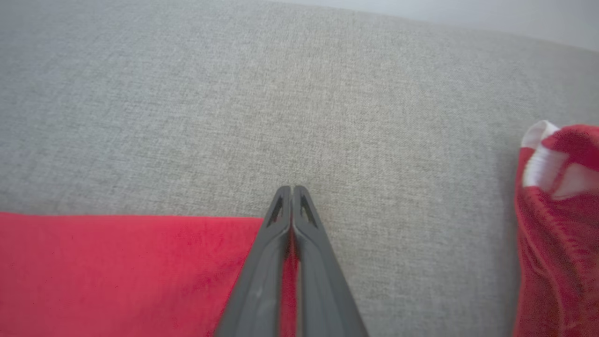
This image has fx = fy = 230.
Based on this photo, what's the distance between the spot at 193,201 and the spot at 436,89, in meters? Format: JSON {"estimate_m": 0.150}
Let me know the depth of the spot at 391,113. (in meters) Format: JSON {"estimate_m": 0.127}
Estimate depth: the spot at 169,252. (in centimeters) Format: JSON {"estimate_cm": 9.0}
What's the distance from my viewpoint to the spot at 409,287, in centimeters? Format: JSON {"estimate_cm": 9.0}
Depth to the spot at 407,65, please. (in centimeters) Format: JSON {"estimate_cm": 14.9}
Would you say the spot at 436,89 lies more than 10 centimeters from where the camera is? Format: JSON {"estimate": true}
